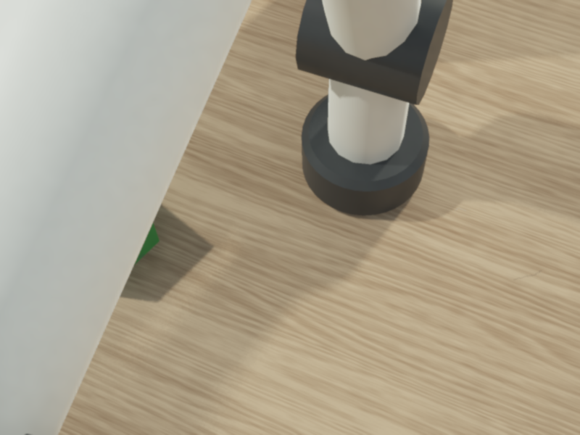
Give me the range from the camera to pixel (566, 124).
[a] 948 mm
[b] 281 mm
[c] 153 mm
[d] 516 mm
d

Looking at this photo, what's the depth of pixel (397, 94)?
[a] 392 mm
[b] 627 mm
a

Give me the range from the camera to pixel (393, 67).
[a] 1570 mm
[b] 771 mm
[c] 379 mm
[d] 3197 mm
c

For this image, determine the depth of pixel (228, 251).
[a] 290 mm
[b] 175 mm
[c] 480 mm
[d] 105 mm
c

